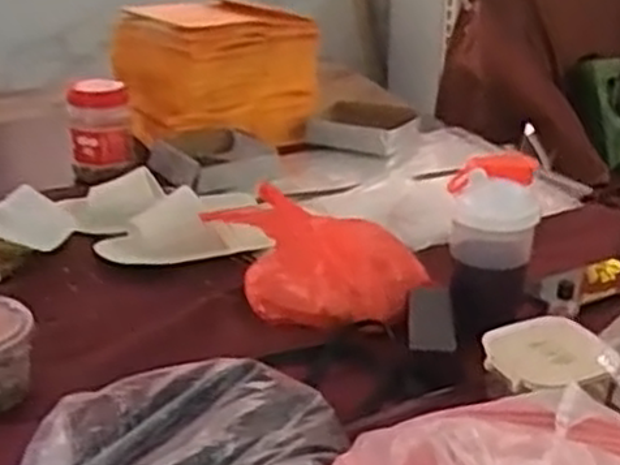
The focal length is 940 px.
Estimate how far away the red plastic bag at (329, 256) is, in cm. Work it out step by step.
Edge pixels: (201, 216), (411, 292)
Physical size ≈ 25.6 cm
Apparent size = √((411 - 201)² + (292 - 216)²) = 223 px
Distance from the camera = focal length × physical size / apparent size = 940 × 25.6 / 223 = 107.9 cm
